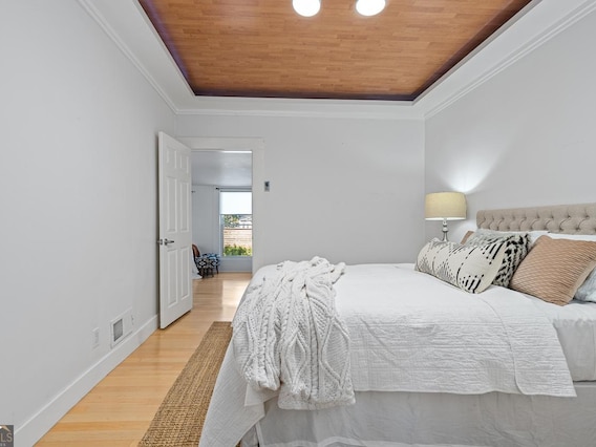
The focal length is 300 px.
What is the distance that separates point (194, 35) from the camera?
2409mm

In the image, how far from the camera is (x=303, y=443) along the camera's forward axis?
1358mm

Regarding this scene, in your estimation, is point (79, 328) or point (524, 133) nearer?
point (79, 328)

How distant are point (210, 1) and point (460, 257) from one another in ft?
7.65

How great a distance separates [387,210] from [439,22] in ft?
6.85

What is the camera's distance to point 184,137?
3.70 meters

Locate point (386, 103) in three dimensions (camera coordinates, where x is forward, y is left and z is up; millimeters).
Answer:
(3705, -1054, 1439)

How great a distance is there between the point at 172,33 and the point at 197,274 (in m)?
5.05

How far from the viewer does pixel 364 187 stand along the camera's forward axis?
392 cm

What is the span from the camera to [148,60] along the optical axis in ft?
8.45

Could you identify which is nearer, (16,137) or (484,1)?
(16,137)

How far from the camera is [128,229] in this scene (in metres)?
2.45

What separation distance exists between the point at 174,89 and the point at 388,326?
3111mm

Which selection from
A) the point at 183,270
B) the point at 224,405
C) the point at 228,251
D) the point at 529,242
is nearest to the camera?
the point at 224,405

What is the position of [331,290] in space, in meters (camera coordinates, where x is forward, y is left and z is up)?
(1.58, -0.17, -0.34)

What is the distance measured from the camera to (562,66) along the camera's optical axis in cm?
219

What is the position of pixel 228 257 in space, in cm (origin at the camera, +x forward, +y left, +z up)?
(756, 177, -86)

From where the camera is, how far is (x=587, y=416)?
55.6 inches

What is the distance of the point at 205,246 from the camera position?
7.55 metres

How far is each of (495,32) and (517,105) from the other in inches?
23.4

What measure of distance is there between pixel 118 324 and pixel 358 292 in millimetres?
1846

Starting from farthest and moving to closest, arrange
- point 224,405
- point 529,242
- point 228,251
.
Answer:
point 228,251 > point 529,242 > point 224,405

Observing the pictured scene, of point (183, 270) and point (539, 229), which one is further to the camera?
point (183, 270)
